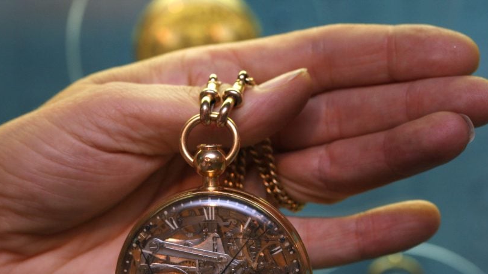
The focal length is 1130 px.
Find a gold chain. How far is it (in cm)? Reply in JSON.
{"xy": [244, 153], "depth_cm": 39.2}
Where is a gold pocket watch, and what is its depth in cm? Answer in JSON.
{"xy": [213, 271], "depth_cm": 34.8}
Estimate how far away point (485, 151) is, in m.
0.50
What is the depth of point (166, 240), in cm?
35.0
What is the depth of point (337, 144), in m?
0.39
